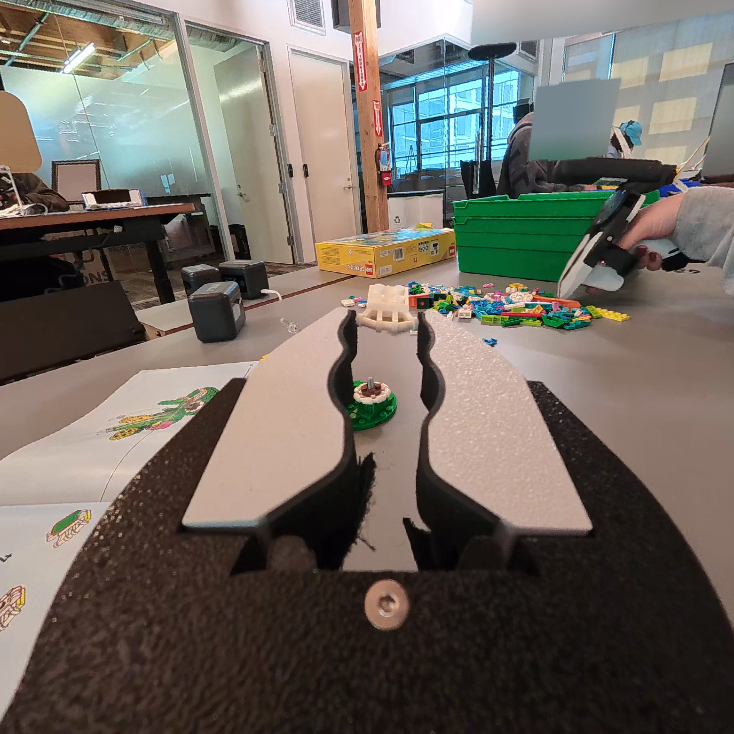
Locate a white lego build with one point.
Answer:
(386, 303)

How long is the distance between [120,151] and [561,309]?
4.122 m

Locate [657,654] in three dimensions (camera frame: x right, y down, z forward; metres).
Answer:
(0.037, 0.036, 0.049)

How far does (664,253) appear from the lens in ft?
1.426

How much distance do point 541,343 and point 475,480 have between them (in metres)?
0.358

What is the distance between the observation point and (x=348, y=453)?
0.251 feet

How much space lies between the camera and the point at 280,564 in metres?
0.060

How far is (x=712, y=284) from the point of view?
0.514 meters

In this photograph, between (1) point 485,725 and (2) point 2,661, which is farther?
(2) point 2,661

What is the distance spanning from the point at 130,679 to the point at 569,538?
0.204ft

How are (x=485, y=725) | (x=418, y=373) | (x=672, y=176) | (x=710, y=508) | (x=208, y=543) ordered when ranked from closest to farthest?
(x=485, y=725)
(x=208, y=543)
(x=710, y=508)
(x=418, y=373)
(x=672, y=176)

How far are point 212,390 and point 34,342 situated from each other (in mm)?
322

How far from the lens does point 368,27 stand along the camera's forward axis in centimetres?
317.1

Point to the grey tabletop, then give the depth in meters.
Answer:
(616, 379), 0.309 meters

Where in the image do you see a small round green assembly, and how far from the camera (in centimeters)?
[373,404], 28.2 centimeters

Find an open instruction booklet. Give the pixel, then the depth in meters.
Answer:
(78, 442), 0.284 meters

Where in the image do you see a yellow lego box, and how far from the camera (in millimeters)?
(386,252), 713 millimeters

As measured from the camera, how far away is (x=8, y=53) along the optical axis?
266.3 cm

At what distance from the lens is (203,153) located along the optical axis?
3710 mm

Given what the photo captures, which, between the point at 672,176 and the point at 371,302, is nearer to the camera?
the point at 371,302

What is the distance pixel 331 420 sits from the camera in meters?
0.084

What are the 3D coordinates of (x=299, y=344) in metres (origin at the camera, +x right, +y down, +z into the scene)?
(-0.018, -0.007, 0.108)
